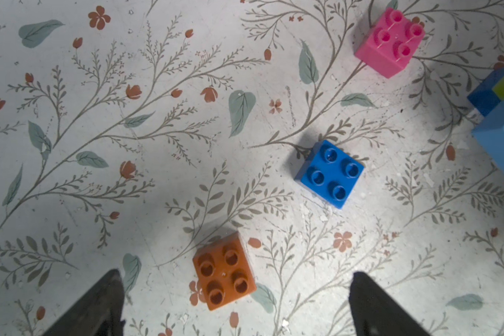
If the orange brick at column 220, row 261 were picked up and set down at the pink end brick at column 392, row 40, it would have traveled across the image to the right.
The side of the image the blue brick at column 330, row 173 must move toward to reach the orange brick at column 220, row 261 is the left.
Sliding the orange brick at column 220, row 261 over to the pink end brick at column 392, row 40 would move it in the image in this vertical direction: up.
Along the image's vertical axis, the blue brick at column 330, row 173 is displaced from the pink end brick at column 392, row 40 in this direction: down.
